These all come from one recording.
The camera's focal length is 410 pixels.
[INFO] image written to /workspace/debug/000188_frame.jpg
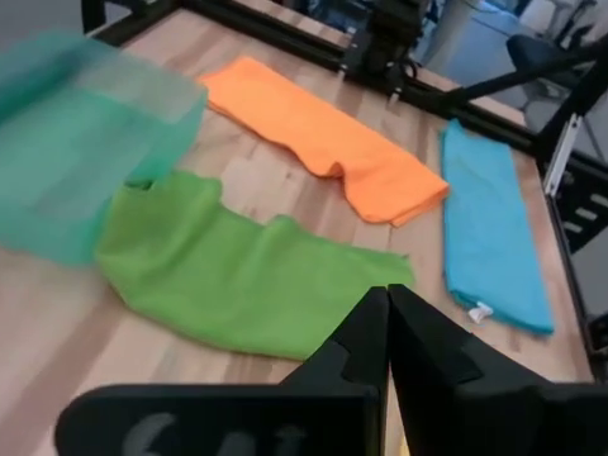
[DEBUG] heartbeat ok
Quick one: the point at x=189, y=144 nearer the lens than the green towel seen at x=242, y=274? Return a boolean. False
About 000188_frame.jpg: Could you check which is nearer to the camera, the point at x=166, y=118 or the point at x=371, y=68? point at x=166, y=118
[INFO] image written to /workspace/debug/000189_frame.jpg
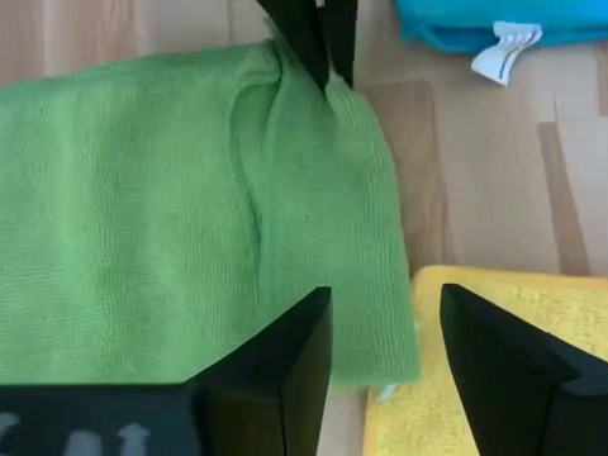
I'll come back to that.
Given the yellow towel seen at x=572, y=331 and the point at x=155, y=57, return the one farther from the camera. point at x=155, y=57
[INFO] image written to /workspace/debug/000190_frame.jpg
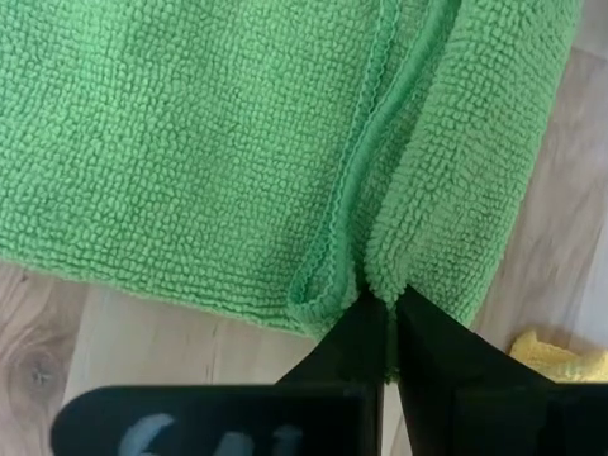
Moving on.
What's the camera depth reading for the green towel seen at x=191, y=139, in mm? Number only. 107
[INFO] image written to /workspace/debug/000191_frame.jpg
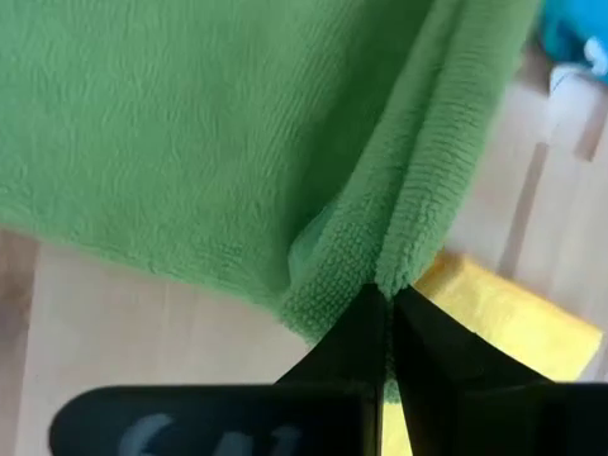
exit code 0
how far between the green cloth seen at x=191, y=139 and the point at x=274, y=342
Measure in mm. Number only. 78
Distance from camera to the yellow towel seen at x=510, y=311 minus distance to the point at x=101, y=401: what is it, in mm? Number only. 153
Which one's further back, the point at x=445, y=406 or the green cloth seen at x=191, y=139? green cloth seen at x=191, y=139
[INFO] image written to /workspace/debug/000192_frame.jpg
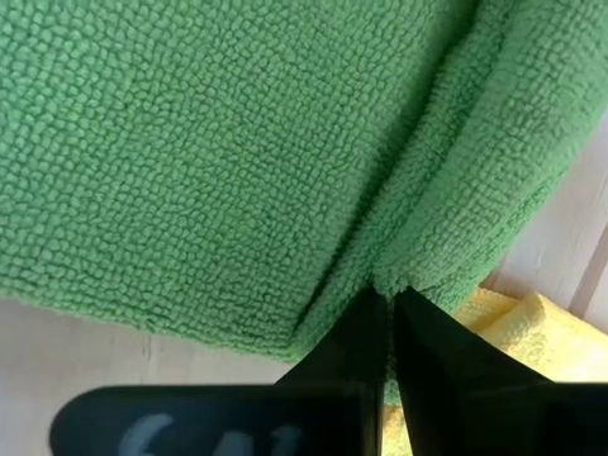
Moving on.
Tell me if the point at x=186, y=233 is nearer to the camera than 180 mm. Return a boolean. True
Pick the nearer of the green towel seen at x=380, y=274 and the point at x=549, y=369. green towel seen at x=380, y=274
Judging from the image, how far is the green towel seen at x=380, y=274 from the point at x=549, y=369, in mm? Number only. 94
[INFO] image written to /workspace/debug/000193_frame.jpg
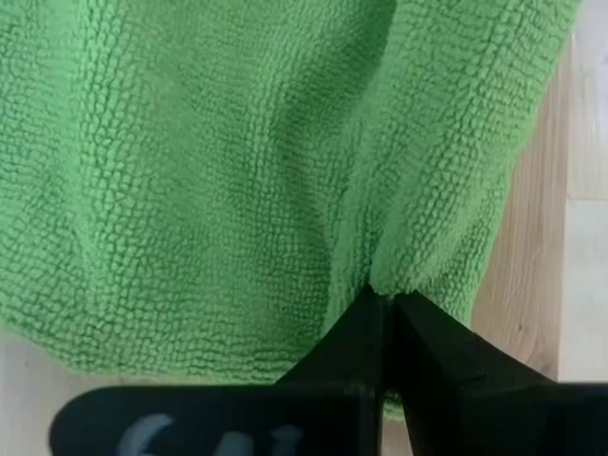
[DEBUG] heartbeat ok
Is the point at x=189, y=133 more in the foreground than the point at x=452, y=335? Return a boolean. False
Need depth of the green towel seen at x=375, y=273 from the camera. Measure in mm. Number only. 100
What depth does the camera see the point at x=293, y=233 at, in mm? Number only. 111
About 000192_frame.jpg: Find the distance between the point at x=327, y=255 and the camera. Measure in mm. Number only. 104
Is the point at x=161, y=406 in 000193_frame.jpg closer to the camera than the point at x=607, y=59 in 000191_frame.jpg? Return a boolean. True
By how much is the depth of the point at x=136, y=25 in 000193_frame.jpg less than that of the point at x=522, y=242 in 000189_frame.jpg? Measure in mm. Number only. 64
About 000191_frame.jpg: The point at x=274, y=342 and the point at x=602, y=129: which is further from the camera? point at x=602, y=129
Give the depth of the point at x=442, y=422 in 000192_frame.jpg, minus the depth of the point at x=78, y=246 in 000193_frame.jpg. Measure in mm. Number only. -48
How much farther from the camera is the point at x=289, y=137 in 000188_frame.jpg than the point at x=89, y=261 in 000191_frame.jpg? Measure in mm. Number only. 451
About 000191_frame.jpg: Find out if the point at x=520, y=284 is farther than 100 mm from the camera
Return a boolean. True
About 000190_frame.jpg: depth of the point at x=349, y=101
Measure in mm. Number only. 108
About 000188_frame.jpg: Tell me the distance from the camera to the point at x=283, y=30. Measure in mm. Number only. 777
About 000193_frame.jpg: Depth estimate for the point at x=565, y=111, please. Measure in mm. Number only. 110
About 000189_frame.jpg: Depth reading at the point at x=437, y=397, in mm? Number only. 159
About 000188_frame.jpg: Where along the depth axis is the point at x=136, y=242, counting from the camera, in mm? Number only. 376
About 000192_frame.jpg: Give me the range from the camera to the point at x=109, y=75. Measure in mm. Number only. 80
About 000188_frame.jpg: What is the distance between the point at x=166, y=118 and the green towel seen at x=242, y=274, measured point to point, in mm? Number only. 228
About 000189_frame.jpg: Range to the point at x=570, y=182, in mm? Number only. 168
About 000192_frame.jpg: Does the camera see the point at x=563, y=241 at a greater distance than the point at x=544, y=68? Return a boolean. True
